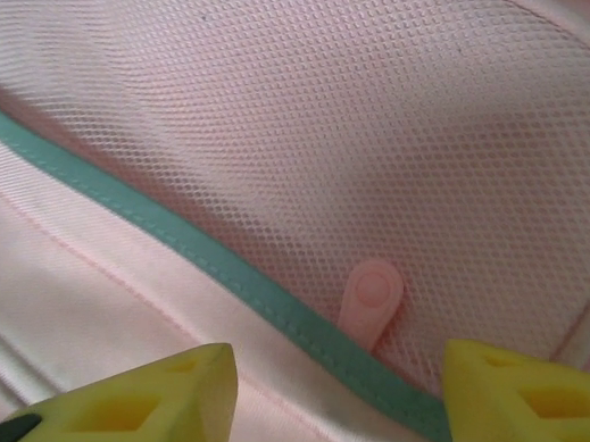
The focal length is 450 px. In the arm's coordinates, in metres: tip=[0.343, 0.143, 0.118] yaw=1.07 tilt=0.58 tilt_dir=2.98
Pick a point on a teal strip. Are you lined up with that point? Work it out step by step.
Teal strip: pixel (138, 218)
Spot straight below the gripper: (352, 345)
Error right in the image ≈ -0.060 m
Error up in the image ≈ 0.032 m
Image right, in the arm's axes = (cos(yaw), sin(yaw)) = (cos(1.07), sin(1.07)) = (0.480, 0.877)
Image up, in the arm's axes = (-sin(yaw), cos(yaw)) = (-0.877, 0.480)
Move = error right × image right + error up × image up = -0.060 × (0.480, 0.877) + 0.032 × (-0.877, 0.480) = (-0.057, -0.037) m
Target = tip + move = (0.343, 0.143) + (-0.057, -0.037) = (0.286, 0.106) m
Distance to move = √((-0.057)² + (-0.037)²) = 0.068 m
Lined up (within 0.02 m)? 0.068 ≥ 0.02, so no
